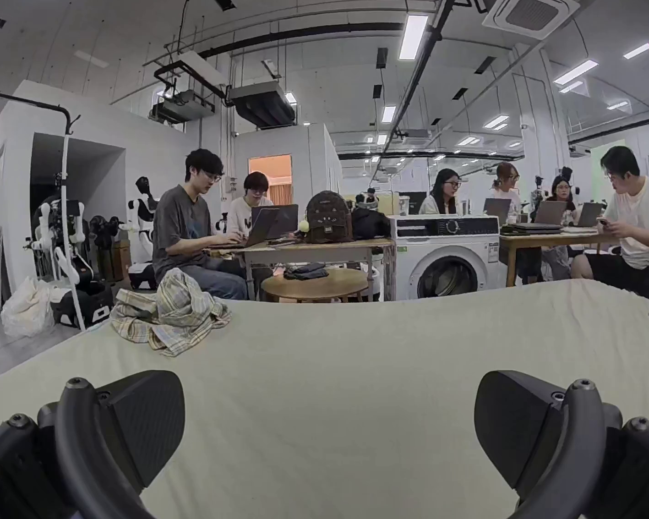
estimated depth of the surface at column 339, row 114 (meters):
6.6
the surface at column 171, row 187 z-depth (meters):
4.8
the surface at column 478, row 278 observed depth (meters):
1.2
